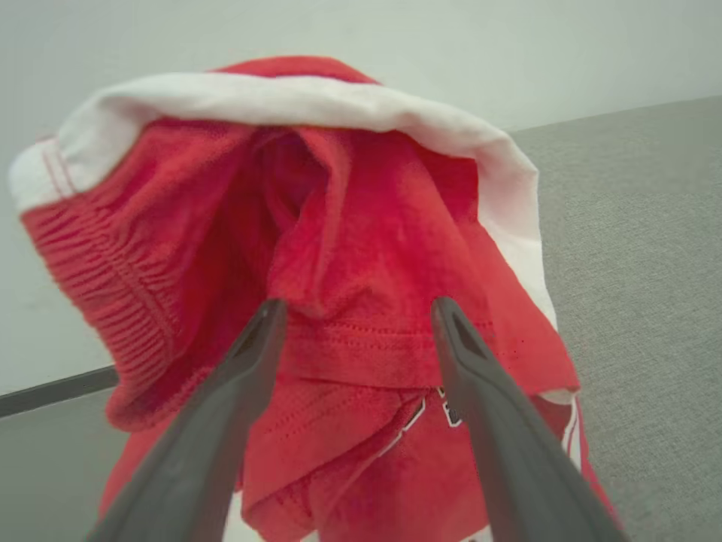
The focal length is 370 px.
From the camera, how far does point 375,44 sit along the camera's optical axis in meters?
0.391

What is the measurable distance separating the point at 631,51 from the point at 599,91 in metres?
0.051

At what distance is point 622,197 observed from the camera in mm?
267

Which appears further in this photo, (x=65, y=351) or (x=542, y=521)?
(x=65, y=351)

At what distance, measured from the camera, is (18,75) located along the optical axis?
0.346 m

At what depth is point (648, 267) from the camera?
219 mm

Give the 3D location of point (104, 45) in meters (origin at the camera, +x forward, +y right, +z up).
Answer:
(0.347, -0.232, 0.204)

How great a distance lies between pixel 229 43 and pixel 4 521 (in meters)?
0.674

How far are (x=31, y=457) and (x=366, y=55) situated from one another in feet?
2.365

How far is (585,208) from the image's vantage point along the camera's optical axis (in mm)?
262

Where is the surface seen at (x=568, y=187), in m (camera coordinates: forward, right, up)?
(0.281, 0.158, 0.064)

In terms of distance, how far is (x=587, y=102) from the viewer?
18.52 inches

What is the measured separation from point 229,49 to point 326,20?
97 millimetres

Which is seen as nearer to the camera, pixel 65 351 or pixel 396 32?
pixel 396 32

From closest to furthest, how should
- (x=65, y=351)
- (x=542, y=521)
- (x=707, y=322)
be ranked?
(x=542, y=521), (x=707, y=322), (x=65, y=351)

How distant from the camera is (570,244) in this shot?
0.240 metres

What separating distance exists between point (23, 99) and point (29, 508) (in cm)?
52.2

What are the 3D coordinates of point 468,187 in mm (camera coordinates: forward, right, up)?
(143, 41, 32)

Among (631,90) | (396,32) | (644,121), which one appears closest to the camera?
(644,121)

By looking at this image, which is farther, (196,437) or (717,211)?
(717,211)

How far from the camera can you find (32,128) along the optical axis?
0.377 meters

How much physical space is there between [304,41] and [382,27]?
0.079 meters

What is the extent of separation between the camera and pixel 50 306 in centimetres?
52.5
